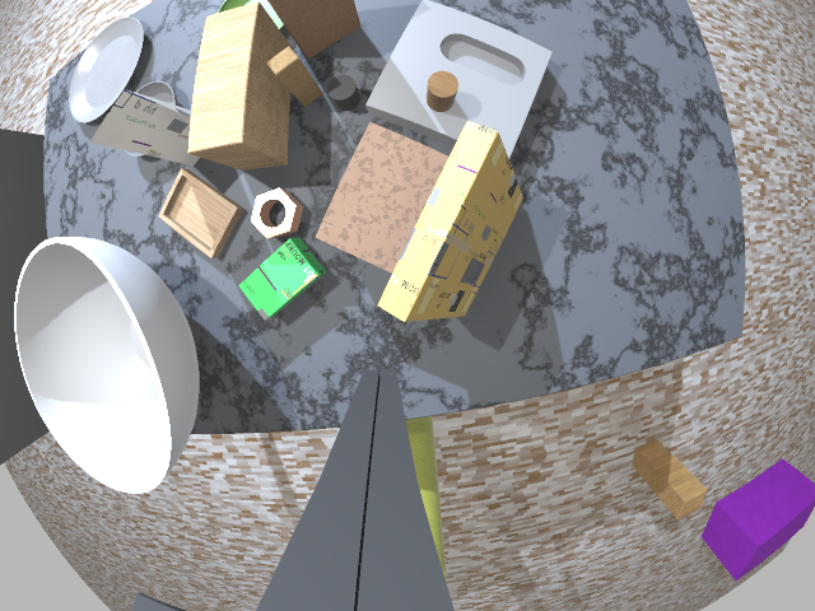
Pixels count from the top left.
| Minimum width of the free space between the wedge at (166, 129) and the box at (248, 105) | 0.025 m |
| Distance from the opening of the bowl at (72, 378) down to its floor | 0.125 m |
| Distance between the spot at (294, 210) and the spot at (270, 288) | 0.068 m |
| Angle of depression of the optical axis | 78 deg |
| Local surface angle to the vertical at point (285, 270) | 90 deg |
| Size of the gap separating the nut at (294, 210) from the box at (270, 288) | 0.007 m |
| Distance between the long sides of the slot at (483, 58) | 0.032 m |
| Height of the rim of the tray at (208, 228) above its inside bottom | 0.009 m |
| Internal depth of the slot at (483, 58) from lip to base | 0.013 m |
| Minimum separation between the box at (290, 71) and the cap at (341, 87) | 0.012 m |
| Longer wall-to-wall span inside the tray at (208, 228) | 0.071 m |
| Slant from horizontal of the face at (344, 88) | 1 deg |
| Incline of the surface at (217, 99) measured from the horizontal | 0 deg |
